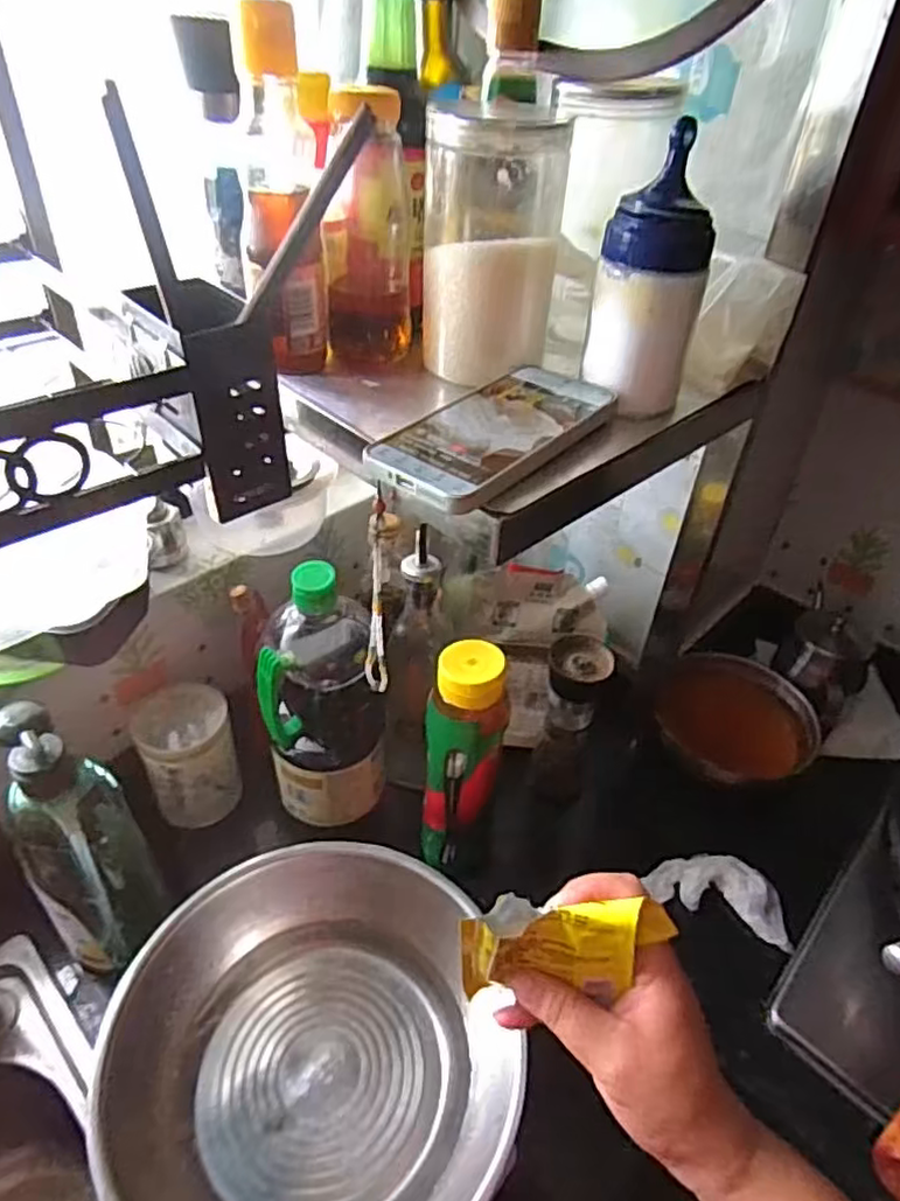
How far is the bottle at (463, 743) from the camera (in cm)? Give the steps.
Edges: (483, 639), (438, 870)
True span across the line of sight ≈ 20.2 cm
Apparent span = √((483 - 438)² + (870 - 639)²) = 235 px
Focal length ≈ 710 px
Distance from the camera = focal length × true span / apparent span = 710 × 20.2 / 235 = 61.0 cm
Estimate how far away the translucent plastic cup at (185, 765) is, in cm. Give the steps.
Edges: (171, 686), (200, 829)
True span across the line of sight ≈ 14.0 cm
Apparent span = √((200 - 171)² + (829 - 686)²) = 146 px
Distance from the camera = focal length × true span / apparent span = 710 × 14.0 / 146 = 68.1 cm
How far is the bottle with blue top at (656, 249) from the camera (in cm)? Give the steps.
Edges: (682, 115), (624, 417)
True span across the line of sight ≈ 17.9 cm
Apparent span = √((682 - 624)² + (417 - 115)²) = 308 px
Distance from the camera = focal length × true span / apparent span = 710 × 17.9 / 308 = 41.3 cm
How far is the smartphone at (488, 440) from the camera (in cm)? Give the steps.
Edges: (396, 492), (596, 385)
True span across the line of sight ≈ 12.8 cm
Apparent span = √((596 - 396)² + (492 - 385)²) = 227 px
Distance from the camera = focal length × true span / apparent span = 710 × 12.8 / 227 = 40.0 cm
